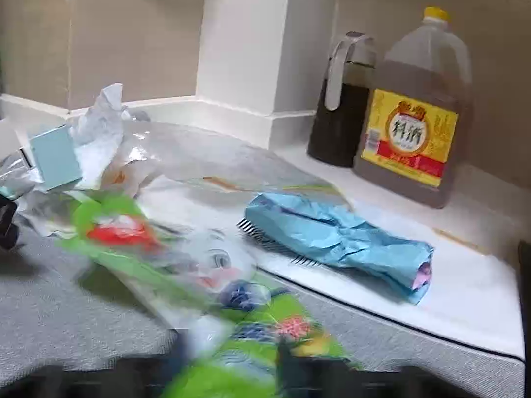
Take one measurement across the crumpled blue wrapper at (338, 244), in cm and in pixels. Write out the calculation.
Actual span ≈ 4.2 cm
Edges: (329, 267), (352, 211)
Span in pixels = √((352 - 329)² + (267 - 211)²) = 61 px
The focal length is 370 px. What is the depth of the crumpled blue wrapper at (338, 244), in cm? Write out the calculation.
Distance from the camera = focal length × actual span / span in pixels = 370 × 4.2 / 61 = 25.5 cm
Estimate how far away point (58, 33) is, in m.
0.366
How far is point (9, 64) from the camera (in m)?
0.490
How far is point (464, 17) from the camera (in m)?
0.369
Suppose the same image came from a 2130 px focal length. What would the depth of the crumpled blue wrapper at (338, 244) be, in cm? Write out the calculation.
Distance from the camera = focal length × actual span / span in pixels = 2130 × 4.2 / 61 = 146.7 cm
